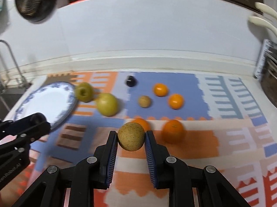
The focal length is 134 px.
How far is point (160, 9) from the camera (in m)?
0.306
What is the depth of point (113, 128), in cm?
25.9
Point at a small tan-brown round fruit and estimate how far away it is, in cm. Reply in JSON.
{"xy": [131, 136], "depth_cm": 10.8}
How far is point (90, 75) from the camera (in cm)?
41.9
